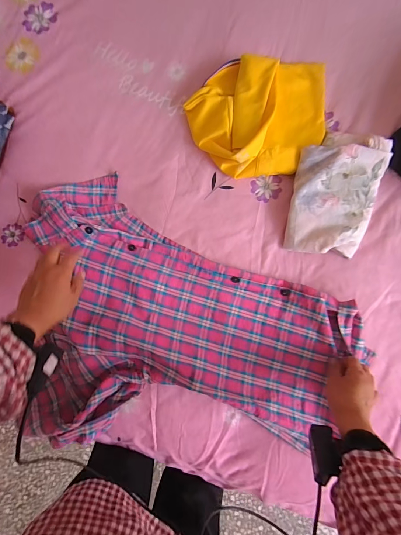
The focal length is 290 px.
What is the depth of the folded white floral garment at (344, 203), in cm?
55.0
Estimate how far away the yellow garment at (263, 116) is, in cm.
55.6
